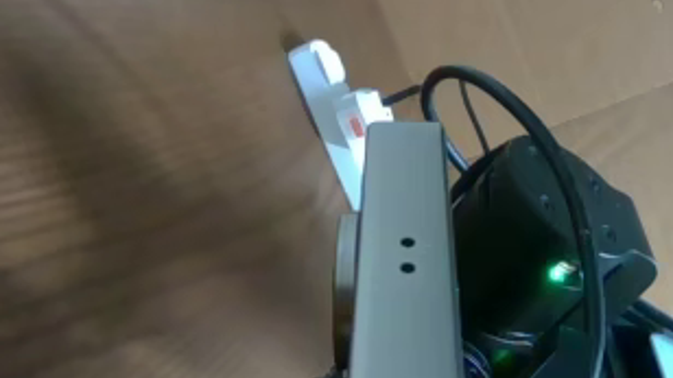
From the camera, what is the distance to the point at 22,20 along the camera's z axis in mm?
356

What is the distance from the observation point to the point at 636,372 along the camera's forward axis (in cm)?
28.4

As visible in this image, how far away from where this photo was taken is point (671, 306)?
987 mm

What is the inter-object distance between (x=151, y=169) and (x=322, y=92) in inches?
10.37

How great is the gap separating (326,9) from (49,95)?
1.657ft

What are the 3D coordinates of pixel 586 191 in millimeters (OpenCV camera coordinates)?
(90, 1, 247)

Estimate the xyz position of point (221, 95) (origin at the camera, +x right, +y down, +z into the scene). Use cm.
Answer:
(-7.9, -6.7, 51.2)

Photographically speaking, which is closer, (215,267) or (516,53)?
(215,267)

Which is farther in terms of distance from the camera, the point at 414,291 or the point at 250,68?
the point at 250,68

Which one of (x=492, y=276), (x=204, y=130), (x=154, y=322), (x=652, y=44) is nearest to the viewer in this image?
(x=492, y=276)

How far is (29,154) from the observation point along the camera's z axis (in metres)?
0.33

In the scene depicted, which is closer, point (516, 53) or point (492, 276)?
point (492, 276)

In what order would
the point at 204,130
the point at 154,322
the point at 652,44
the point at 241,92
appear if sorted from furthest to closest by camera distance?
the point at 652,44 → the point at 241,92 → the point at 204,130 → the point at 154,322

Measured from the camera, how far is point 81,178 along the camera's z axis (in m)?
0.35

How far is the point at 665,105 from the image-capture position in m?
0.95

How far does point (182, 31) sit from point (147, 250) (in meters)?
0.18

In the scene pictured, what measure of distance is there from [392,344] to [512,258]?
157mm

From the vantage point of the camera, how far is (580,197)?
233 millimetres

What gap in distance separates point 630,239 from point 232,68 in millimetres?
367

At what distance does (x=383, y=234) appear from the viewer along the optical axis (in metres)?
0.10

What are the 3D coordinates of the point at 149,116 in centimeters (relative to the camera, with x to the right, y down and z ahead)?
(-10.7, -4.2, 42.4)

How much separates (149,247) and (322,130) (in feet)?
0.96

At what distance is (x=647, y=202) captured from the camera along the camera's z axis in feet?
3.20
